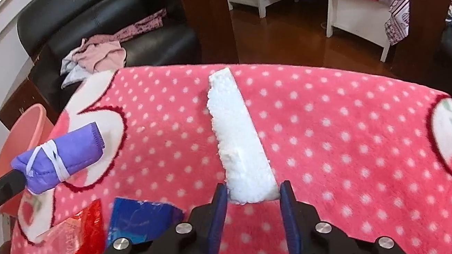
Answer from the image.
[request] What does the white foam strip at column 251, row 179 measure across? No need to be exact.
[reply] 25 mm
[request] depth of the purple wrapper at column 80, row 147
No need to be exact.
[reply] 162 mm
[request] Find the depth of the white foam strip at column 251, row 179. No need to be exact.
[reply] 123 mm
